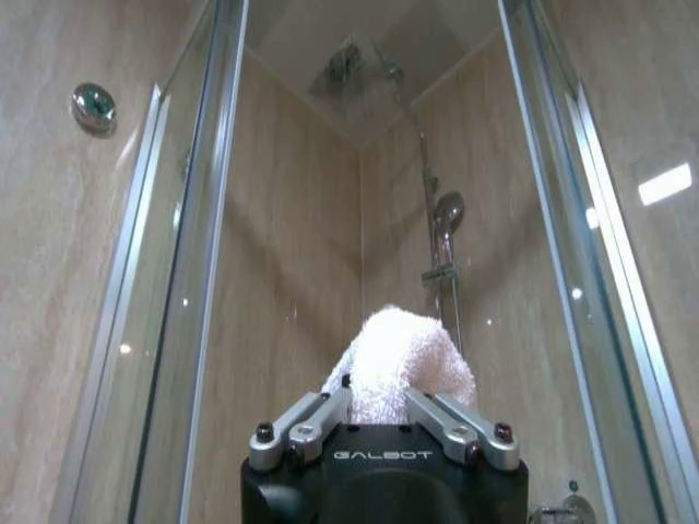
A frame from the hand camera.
Check: point <336, 254> nearer than 300 cm to camera? Reply YES or NO. Answer: YES
Any idea how far point <126, 297> is from point <421, 24>? Use a full sentence. Answer: Going straight from point <126, 297> to point <421, 24> covers 97.8 cm.
Please report the distance between the lens and point <401, 205>. Use a full sentence. Answer: Point <401, 205> has a depth from the camera of 126.0 cm.
